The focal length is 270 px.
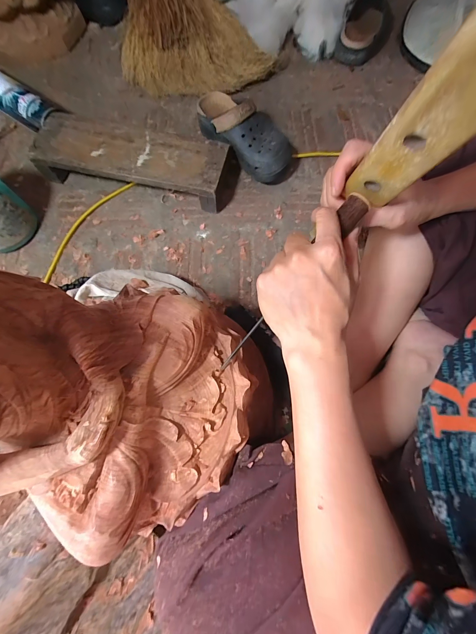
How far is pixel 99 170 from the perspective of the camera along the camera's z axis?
0.447 meters

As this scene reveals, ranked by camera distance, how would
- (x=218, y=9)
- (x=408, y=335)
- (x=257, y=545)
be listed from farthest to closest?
1. (x=218, y=9)
2. (x=408, y=335)
3. (x=257, y=545)

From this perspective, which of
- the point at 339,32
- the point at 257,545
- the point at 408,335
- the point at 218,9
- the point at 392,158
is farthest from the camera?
the point at 339,32

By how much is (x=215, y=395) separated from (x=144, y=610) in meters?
0.268

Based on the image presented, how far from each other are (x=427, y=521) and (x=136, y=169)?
23.12 inches

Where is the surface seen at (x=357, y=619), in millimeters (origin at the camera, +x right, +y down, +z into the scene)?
(71, 179, 158)

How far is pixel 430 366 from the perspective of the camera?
1.062ft

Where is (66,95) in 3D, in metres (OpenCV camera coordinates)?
(-0.370, -0.479, 0.578)

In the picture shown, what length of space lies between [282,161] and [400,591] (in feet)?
1.743

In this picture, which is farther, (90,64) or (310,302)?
(90,64)

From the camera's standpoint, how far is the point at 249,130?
0.459 metres

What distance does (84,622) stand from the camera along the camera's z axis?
0.289m

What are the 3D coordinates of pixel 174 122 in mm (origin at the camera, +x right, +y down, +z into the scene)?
(-127, -389, 535)

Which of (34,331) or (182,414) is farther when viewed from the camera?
(182,414)

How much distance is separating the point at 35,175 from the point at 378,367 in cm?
66.4

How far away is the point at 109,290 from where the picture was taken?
0.373 metres

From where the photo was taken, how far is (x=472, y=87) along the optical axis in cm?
12.2

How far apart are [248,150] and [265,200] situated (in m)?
0.088

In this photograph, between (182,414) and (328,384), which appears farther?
(182,414)

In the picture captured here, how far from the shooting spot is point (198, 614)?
19.9 cm

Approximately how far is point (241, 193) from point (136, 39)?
37.1 centimetres

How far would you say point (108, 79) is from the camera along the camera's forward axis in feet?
1.890

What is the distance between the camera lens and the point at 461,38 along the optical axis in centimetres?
11.0
